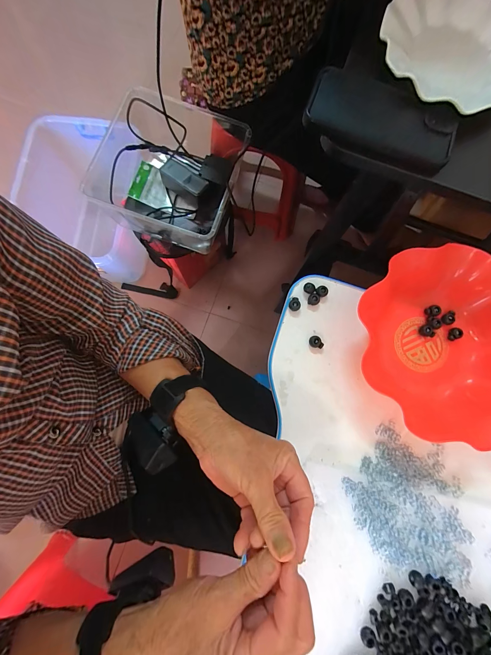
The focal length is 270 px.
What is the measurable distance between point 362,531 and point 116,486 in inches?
13.07

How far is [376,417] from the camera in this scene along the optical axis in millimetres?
347

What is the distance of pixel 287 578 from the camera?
0.204 m

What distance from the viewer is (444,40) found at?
12.87 inches

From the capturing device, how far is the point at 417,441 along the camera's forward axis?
0.342 m

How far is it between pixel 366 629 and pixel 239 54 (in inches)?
34.28

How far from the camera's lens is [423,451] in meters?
0.341

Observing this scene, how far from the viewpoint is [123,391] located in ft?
1.212

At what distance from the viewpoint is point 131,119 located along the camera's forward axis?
65.1 centimetres

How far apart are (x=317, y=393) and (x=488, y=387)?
0.205m

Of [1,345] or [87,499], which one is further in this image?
[87,499]

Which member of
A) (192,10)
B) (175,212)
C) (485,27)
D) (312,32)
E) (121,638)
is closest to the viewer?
(121,638)

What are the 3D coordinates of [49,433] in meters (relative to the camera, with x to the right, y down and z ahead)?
(-0.199, 0.107, 0.273)

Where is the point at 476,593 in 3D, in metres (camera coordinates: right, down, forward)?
(0.264, 0.304, 0.307)

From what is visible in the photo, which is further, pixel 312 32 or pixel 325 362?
pixel 312 32

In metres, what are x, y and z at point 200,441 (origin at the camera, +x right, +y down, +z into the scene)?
(-0.044, 0.112, 0.263)

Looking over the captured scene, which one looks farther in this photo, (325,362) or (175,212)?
(175,212)

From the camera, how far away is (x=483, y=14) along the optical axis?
0.322 meters

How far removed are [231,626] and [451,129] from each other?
50.6 centimetres

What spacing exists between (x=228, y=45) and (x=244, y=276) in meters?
0.661

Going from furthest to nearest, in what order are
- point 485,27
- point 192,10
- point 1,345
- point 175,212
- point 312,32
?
point 175,212 → point 312,32 → point 192,10 → point 485,27 → point 1,345

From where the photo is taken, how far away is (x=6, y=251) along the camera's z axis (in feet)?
0.659

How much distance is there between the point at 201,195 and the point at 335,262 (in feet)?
1.277
